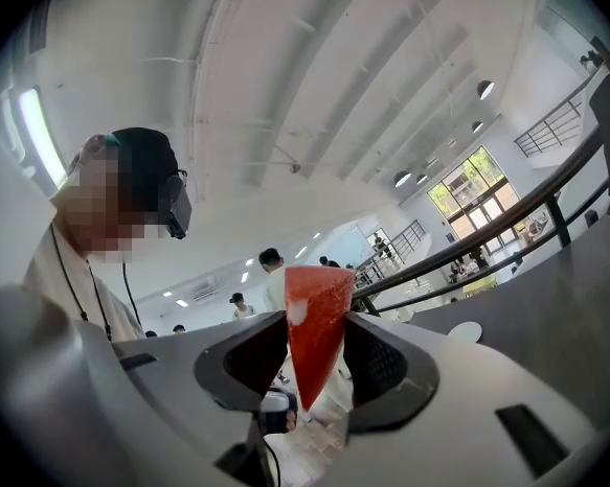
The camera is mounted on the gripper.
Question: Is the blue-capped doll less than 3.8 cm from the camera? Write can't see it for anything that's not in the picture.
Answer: can't see it

Question: Where along the depth axis is the watermelon wedge, counting from the camera? [centimeters] Tell me briefly. Write can't see it for anything that's not in the picture.
Answer: The watermelon wedge sits about 8.8 cm away.

Question: Which is closer to where the photo was taken from, point (378, 331) or point (331, 292)? Tell me briefly.
Answer: Point (378, 331) is nearer the lens.

